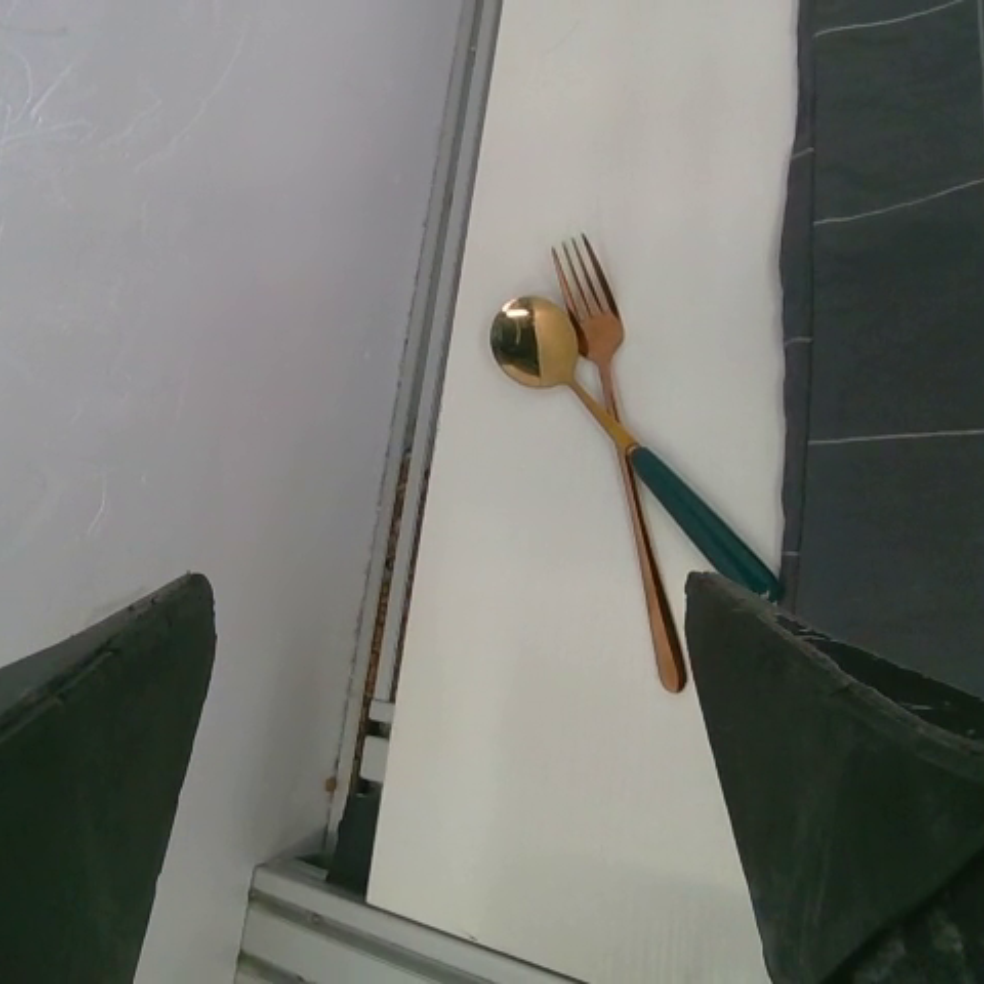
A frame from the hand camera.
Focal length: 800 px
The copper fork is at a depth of 38.6 cm.
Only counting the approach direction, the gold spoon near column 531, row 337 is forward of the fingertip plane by 21.6 cm.
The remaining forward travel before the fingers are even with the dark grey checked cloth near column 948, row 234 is 19.0 cm.
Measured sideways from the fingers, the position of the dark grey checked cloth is 19.3 cm to the right.
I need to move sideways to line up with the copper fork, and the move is 6.7 cm to the right.
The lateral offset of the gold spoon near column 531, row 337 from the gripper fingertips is 3.8 cm to the right.
